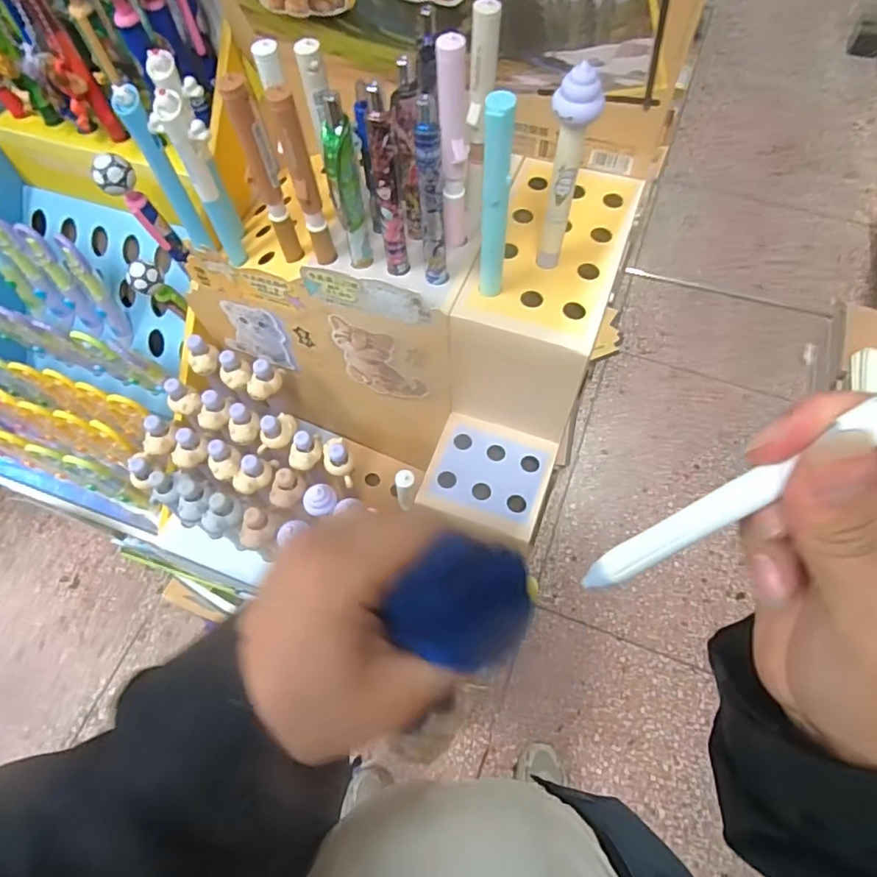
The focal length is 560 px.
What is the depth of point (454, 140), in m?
0.25
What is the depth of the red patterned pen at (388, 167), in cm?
25.2
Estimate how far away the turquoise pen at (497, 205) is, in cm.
23.7
